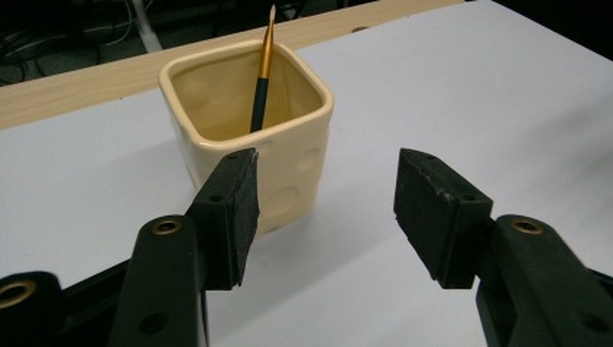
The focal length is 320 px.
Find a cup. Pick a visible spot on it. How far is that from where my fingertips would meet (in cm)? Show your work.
Where the fingertips would meet: at (334, 179), depth ≈ 11.2 cm
Cup: at (207, 80), depth ≈ 20.1 cm
Ahead = object depth − fingertip depth = 20.1 − 11.2 = 8.9 cm
Right of the fingertips ≈ -7.3 cm
Down from the fingertips ≈ -6.2 cm
Distance = √(ahead² + right² + down²) = √(8.9² + (-7.3)² + (-6.2)²) = 13.1 cm
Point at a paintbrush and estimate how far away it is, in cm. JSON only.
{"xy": [260, 97], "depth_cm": 20.5}
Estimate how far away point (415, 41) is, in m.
0.43
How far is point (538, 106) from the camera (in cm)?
36.3
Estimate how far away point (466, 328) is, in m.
0.21
